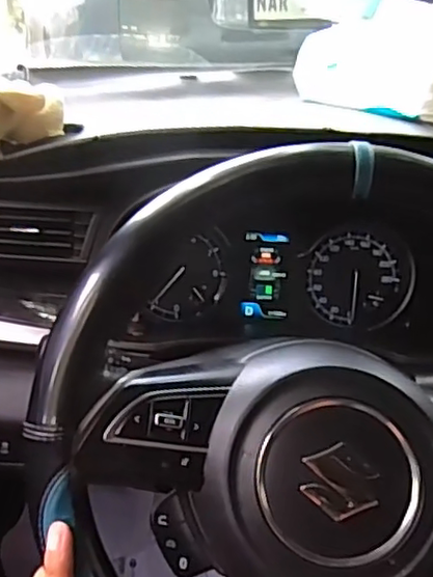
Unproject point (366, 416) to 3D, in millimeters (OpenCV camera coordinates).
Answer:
(87, 76, 396)

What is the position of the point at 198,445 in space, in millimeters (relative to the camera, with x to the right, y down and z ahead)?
(-11, 96, 401)

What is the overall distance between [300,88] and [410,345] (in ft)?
1.13

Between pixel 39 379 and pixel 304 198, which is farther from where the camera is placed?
pixel 304 198

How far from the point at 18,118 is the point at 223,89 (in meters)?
0.32

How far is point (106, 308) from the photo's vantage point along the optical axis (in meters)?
0.40

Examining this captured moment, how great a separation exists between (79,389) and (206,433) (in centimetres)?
8.3

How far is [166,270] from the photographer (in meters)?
0.66

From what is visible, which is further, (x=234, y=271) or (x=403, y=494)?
(x=234, y=271)

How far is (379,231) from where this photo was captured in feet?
2.25

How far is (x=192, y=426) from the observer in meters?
0.40

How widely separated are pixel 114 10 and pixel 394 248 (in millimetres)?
2100

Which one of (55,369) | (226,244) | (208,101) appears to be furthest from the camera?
(208,101)

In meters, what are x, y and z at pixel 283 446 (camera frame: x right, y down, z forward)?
(0.039, 0.093, 0.390)

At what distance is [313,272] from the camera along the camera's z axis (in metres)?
0.69

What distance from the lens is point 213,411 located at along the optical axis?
40.6 centimetres

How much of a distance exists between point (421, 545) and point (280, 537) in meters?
0.08

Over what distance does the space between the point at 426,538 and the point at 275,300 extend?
0.33m

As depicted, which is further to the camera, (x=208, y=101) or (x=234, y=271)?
(x=208, y=101)

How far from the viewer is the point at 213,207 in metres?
0.66

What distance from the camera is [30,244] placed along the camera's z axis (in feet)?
2.01

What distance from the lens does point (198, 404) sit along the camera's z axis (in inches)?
15.97

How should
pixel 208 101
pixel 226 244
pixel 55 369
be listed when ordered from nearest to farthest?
pixel 55 369, pixel 226 244, pixel 208 101
